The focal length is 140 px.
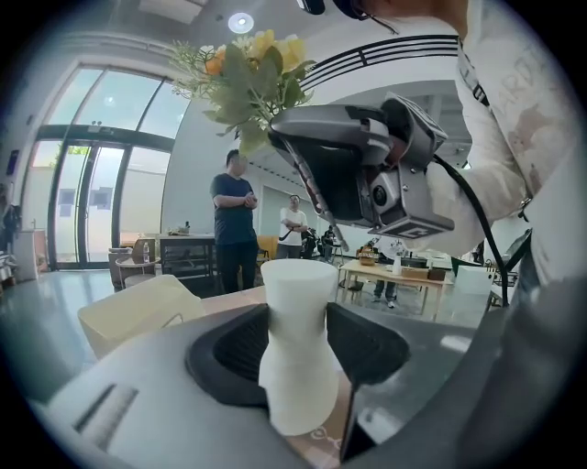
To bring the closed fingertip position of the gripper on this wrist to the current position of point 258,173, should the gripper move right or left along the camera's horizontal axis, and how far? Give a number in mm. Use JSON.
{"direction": "left", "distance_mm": 1011}

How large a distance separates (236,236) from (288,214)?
1.05 m

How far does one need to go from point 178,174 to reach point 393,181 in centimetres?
339.7

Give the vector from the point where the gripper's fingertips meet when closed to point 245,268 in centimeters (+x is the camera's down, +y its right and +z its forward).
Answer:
(31.0, -54.1, 130.7)

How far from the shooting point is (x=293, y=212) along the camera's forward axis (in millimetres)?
2215

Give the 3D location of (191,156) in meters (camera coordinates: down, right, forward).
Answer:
(-1.663, -2.174, 2.266)

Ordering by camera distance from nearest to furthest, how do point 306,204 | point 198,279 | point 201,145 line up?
point 198,279, point 201,145, point 306,204

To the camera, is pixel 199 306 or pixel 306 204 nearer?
pixel 199 306

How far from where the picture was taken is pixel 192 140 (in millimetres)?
2203

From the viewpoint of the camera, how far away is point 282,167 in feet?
11.17

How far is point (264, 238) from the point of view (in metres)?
3.56

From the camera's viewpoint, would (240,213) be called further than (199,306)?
Yes

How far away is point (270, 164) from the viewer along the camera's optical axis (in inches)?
128.85

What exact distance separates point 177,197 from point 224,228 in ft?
6.74

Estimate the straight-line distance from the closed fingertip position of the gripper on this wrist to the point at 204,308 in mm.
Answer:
383

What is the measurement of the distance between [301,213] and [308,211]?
135.35 inches

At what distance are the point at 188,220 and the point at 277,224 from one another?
2.50m

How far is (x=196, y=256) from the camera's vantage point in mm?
1926

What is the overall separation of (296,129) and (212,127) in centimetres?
383.5

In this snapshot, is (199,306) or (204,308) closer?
(199,306)

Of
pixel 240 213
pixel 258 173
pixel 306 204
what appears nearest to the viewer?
pixel 240 213

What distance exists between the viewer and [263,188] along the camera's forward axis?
3.79m

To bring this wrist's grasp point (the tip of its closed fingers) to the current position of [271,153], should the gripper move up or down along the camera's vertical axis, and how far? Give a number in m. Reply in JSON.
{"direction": "up", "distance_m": 1.828}

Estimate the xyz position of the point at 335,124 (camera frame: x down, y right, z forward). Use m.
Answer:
(-0.092, 0.033, 0.094)

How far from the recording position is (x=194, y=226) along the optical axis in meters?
2.53

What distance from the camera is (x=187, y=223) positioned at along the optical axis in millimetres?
1542

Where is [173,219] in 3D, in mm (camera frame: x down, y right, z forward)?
(-315, -2400, 2220)
